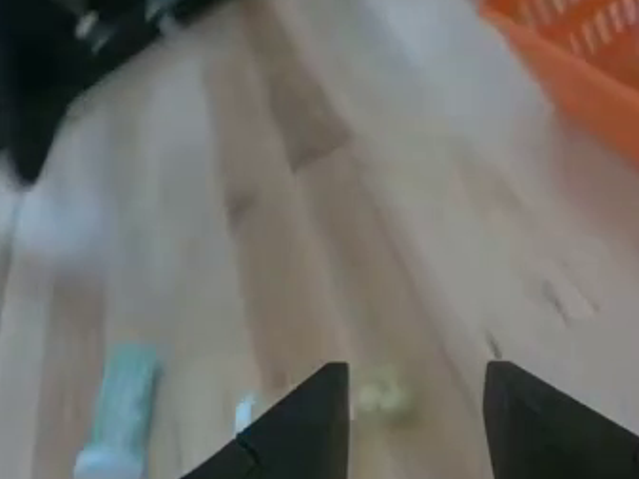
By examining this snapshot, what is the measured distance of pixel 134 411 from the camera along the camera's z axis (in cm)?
27.7

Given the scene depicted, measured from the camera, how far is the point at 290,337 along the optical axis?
0.269m

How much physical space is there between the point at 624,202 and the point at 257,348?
16.2 cm

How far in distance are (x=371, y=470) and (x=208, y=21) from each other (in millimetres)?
429

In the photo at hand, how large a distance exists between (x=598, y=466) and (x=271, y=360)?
211 mm

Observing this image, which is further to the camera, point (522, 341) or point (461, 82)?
point (461, 82)

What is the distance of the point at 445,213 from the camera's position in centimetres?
26.4

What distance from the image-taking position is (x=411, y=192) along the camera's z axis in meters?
0.283

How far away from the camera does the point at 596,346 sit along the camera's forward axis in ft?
0.639

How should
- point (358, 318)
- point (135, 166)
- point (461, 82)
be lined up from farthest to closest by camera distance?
point (135, 166), point (461, 82), point (358, 318)

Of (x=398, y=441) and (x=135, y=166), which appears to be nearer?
(x=398, y=441)

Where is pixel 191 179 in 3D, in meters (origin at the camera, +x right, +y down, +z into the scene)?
(-0.079, -0.036, 0.392)

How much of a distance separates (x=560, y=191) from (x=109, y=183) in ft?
1.055

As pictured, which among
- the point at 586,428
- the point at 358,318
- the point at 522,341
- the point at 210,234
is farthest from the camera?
the point at 210,234

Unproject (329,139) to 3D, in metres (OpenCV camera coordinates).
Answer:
(0.006, -0.054, 0.341)

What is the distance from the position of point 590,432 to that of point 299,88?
341 mm

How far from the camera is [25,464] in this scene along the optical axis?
0.311m

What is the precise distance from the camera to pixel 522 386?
9.0cm

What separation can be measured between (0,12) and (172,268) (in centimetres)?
14.4

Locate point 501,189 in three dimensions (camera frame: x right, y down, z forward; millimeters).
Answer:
(76, -21, 256)

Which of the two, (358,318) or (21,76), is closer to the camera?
(358,318)

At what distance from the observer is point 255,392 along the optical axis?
0.854ft

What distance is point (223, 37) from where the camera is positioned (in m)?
0.497
